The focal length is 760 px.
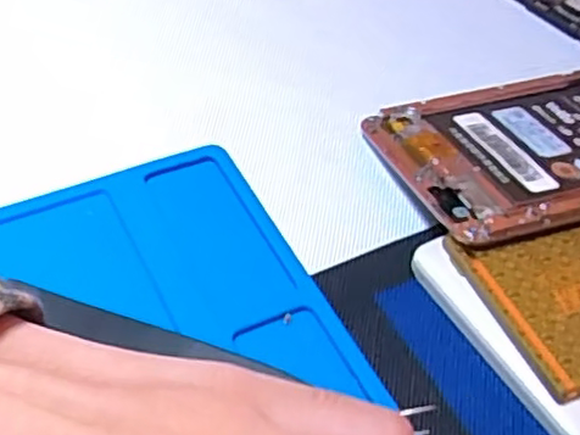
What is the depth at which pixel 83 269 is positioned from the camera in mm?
217

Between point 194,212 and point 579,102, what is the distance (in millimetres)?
145

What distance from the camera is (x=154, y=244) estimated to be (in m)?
0.227

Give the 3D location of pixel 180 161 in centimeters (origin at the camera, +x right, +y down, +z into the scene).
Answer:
(-3.6, -1.8, 24.4)

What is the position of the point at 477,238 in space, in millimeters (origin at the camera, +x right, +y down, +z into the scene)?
(53, 6, 223)

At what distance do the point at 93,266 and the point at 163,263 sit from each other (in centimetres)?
2.1

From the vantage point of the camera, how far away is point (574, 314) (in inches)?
8.34

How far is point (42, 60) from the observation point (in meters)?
0.375

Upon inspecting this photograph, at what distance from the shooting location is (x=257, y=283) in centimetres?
22.1

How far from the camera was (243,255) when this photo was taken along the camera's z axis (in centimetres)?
22.5

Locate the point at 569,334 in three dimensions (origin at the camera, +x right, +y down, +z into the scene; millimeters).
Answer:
(74, 31, 207)

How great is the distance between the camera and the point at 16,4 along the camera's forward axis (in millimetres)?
355

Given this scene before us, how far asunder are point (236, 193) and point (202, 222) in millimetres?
15

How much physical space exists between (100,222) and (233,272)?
1.72 inches

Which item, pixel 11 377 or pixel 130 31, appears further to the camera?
pixel 130 31

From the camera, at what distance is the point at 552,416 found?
199 mm

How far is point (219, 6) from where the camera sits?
0.343m

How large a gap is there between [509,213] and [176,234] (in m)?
0.099
